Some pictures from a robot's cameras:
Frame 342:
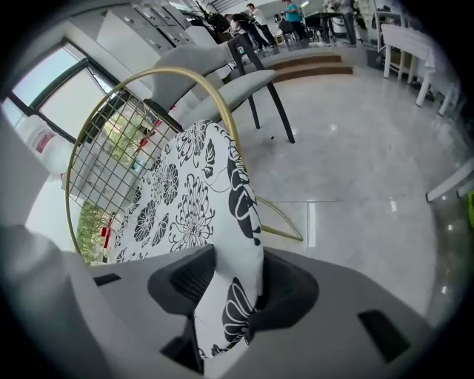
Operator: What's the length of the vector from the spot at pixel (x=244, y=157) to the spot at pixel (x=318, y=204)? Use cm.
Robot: 51.6
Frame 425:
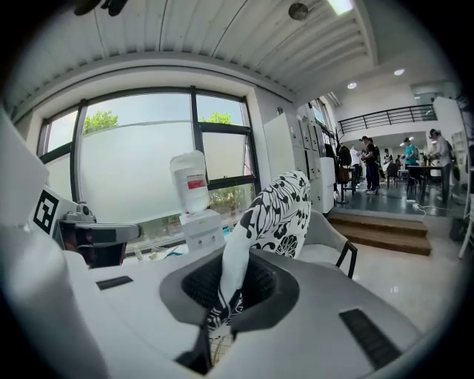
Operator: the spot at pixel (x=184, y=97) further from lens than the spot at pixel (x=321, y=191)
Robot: nope
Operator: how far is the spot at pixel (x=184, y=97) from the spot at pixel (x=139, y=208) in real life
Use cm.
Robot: 163.6
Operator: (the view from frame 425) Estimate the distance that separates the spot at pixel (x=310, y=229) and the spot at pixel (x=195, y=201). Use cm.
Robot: 88.7
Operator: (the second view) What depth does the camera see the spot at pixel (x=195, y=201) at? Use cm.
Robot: 82.2
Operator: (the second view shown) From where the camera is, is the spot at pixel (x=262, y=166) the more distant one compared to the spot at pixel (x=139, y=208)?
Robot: yep
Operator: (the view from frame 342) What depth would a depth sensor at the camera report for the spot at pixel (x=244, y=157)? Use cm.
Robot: 73.4
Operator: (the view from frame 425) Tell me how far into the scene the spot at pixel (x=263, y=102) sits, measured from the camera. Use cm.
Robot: 153.4
